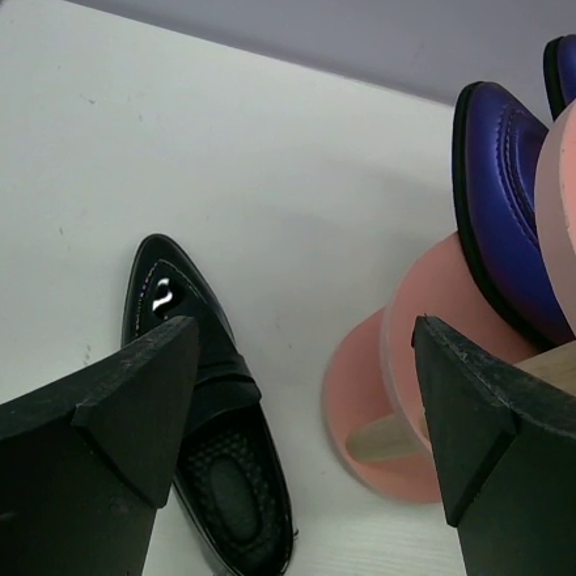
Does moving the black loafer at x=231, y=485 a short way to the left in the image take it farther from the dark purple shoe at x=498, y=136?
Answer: yes
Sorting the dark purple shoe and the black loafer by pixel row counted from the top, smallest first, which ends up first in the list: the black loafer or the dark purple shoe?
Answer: the dark purple shoe
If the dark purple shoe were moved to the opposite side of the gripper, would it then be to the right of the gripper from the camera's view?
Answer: no
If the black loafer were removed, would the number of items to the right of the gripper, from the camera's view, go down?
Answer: no
